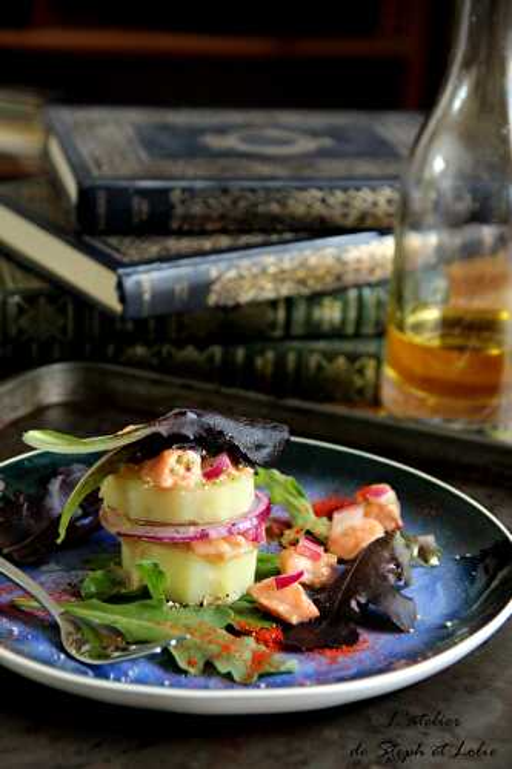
Q1. What is the Euclidean distance between the book spine at column 232, row 209 and the marinated raw salmon cube at column 285, row 602 (centimeters)?
A1. 40.1

Q2. Calculate the distance from the potato slice at column 179, row 499 to the spot at pixel column 385, row 597. Report lengths in centimeters.
A2. 8.2

Q3. Which has the larger depth value, the patterned book cover at column 228, row 168 or the potato slice at column 179, row 499?
A3. patterned book cover

